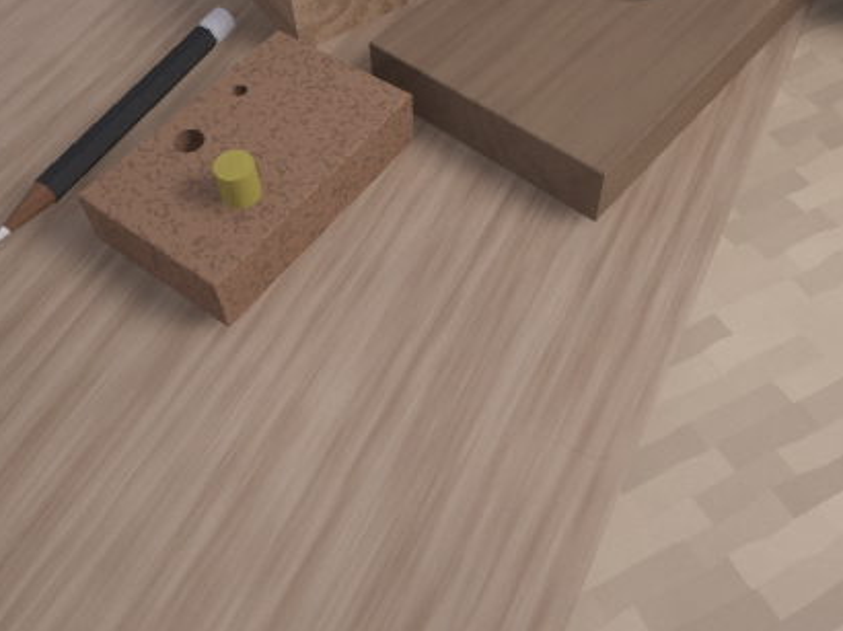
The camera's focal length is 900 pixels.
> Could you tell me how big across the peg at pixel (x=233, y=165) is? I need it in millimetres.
About 12 millimetres.
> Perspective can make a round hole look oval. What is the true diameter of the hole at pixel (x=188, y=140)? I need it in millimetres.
About 11 millimetres.
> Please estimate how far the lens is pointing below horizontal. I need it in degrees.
About 57°.
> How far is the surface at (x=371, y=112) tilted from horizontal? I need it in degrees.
About 1°.
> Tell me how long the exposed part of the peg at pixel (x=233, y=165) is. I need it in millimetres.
About 13 millimetres.
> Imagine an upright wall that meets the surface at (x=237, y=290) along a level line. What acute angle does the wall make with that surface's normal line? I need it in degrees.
About 90°.
